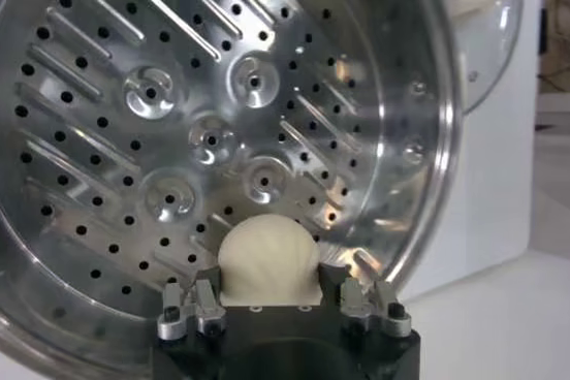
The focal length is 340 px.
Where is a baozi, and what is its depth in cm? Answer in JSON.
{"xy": [267, 256], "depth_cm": 22.8}
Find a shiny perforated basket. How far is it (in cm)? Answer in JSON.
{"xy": [130, 155], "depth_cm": 23.1}
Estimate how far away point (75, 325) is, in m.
0.21
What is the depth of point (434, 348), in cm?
44.2
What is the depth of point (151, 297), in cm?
25.4
